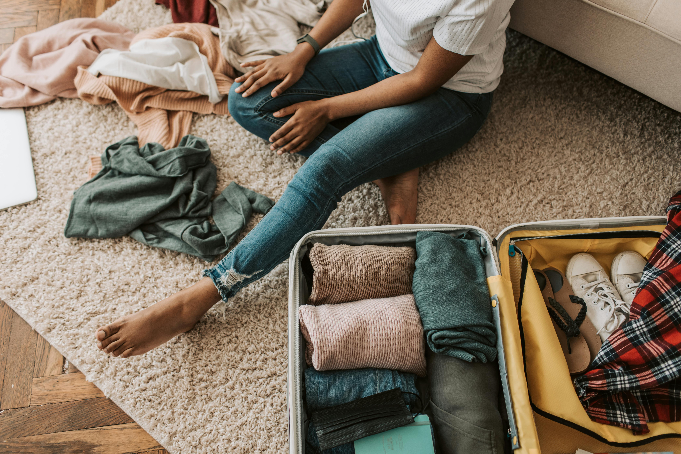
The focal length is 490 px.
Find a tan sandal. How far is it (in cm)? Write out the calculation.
Location: (565, 328)
Edges: (538, 269), (584, 370)
Size in the image = sqrt((584 - 538)**2 + (370 - 269)**2) = 111 px
True size ~ 22.6 cm
Distance = focal length * true size / size in the image = 490 * 22.6 / 111 = 99.8 cm
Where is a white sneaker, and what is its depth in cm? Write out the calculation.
Location: (596, 294)
Edges: (575, 254), (615, 329)
Size in the image = sqrt((615 - 575)**2 + (329 - 254)**2) = 85 px
True size ~ 18.3 cm
Distance = focal length * true size / size in the image = 490 * 18.3 / 85 = 105.5 cm
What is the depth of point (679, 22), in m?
0.988
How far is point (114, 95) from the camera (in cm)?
133.6
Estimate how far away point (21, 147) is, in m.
1.346
